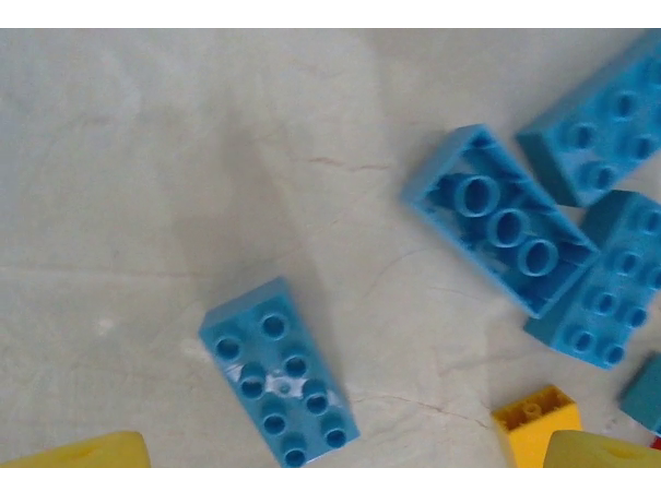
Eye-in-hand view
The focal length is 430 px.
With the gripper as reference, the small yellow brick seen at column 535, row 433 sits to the right.
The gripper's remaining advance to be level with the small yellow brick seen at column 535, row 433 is 0.065 m.
